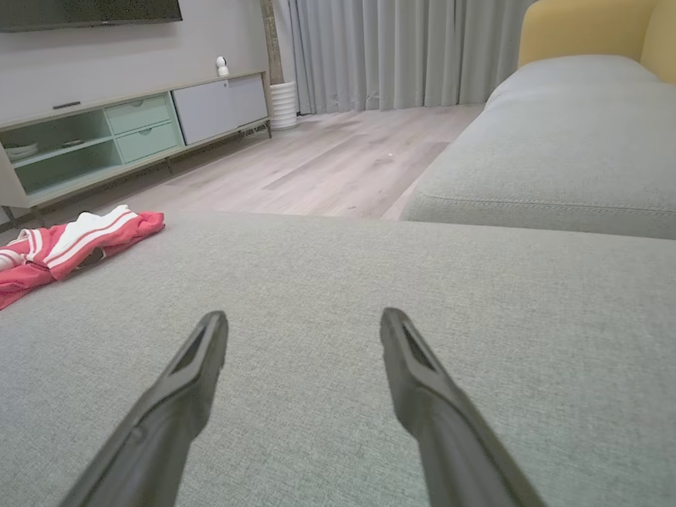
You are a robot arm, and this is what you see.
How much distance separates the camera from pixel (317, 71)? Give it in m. 4.00 m
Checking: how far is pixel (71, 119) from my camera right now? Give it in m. 1.97 m
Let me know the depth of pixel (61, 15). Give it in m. 1.94 m
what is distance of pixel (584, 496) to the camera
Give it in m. 0.15 m
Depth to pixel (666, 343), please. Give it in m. 0.22 m
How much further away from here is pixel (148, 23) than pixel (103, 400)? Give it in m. 2.20 m
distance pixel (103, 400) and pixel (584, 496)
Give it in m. 0.27 m
